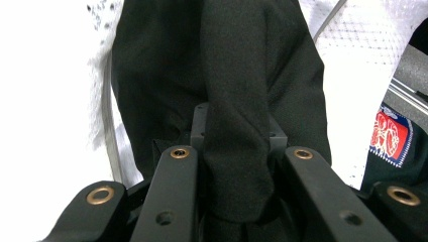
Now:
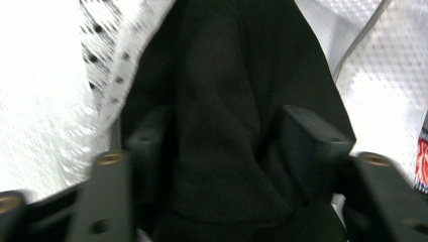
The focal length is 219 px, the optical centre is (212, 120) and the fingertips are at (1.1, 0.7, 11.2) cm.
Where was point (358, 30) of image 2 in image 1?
[333, 9]
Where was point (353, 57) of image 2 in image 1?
[327, 32]
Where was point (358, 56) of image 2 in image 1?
[331, 31]
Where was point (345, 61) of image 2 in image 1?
[320, 35]
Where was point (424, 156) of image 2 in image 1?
[389, 130]
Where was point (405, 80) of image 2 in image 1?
[371, 54]
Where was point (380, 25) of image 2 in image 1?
[350, 3]
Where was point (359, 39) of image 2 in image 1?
[333, 15]
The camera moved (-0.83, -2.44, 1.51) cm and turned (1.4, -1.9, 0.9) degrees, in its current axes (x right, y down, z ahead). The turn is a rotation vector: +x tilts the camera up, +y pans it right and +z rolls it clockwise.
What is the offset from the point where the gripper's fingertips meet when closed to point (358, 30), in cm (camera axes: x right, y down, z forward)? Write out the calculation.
Same point in image 1: (333, 9)
Lens distortion: small
With the camera's turn undone = (333, 9) rotated by (-1.4, 1.9, -0.9) degrees = (339, 12)
Shift in x = 339 − 358 = -19 px
Pixels from centre = 339 − 212 = 127 px
Depth = (focal length × move right − pixels from centre × move ahead) / shift = (219 × (-0.83) − 127 × 1.51) / (-19) = (-181.77 − 191.77) / (-19) = -373.54 / (-19) = 19.7 cm
Right of the camera ≈ 13.3 cm
Down from the camera ≈ -8.2 cm
Offset = (right, down, depth) − fingertips = (13.3, -8.2, 19.7) − (1.1, 0.7, 11.2) = (12.2, -8.9, 8.5) cm
Between the fingers? no
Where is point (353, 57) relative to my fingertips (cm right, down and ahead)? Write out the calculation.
Same point in image 1: (327, 32)
Lens distortion: small
With the camera's turn undone = (327, 32) rotated by (-1.4, 1.9, -0.9) degrees = (334, 35)
Shift in y = 35 − 57 = -22 px
Pixels from centre = 35 − 120 = -85 px
Depth = (focal length × move down − pixels from centre × move ahead) / shift = (219 × (-2.44) − (-85) × 1.51) / (-22) = (-534.36 − (-128.35)) / (-22) = -406.01 / (-22) = 18.5 cm
Right of the camera = (x − centre x) × depth / focal length = (353 − 212) × 18.5 / 219 = 11.9 cm
Down from the camera = (y − centre y) × depth / focal length = (57 − 120) × 18.5 / 219 = -5.3 cm
Offset = (right, down, depth) − fingertips = (11.9, -5.3, 18.5) − (1.1, 0.7, 11.2) = (10.8, -6.0, 7.3) cm
Between the fingers? no
